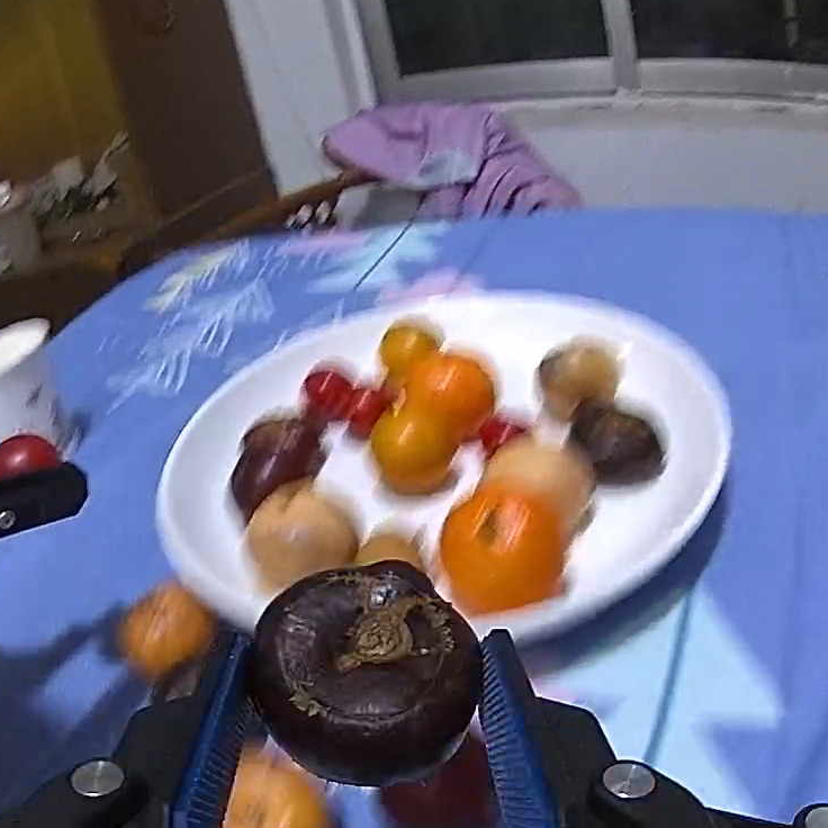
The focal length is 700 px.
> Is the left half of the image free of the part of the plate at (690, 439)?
yes
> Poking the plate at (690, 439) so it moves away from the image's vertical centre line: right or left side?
left
